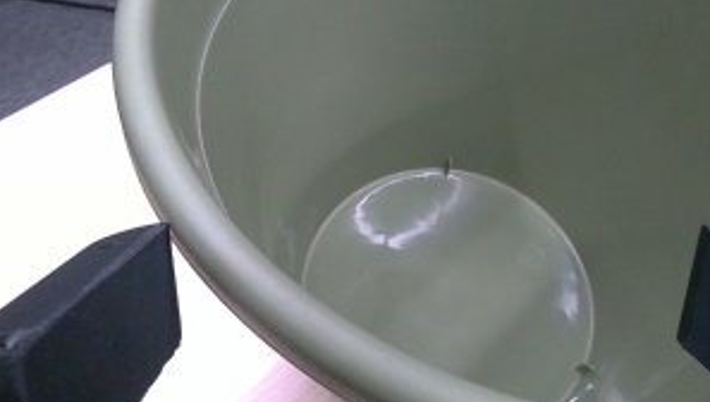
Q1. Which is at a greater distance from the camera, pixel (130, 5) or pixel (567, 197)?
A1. pixel (567, 197)

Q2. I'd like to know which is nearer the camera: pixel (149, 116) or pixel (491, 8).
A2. pixel (149, 116)

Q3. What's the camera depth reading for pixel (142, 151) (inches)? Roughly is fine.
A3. 4

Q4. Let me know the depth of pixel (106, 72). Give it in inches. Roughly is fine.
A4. 15

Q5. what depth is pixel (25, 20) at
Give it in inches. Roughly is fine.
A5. 57

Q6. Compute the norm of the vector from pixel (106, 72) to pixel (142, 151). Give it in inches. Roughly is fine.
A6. 13

